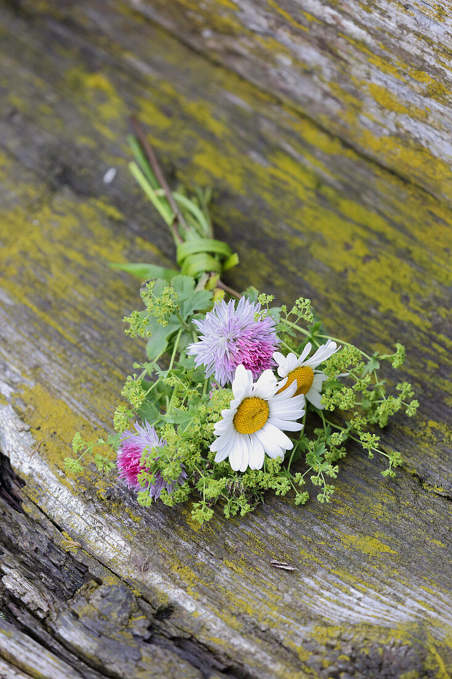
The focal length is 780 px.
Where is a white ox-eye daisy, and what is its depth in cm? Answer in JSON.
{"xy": [256, 421], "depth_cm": 31.0}
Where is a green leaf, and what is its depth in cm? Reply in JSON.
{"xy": [145, 271], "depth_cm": 38.5}
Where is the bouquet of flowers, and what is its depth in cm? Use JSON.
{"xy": [234, 380], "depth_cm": 30.4}
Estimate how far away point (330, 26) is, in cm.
38.3
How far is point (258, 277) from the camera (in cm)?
40.9
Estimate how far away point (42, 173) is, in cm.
44.9
